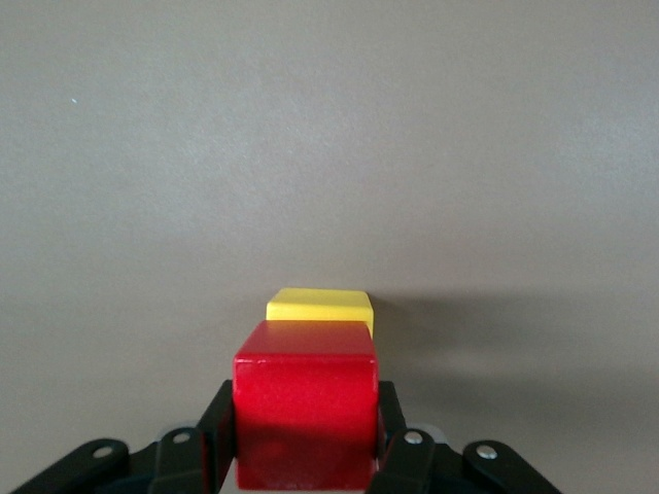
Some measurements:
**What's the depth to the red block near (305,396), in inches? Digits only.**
5.4

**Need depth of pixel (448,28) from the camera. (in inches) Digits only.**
8.7

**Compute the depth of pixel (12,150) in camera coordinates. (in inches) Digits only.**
9.0

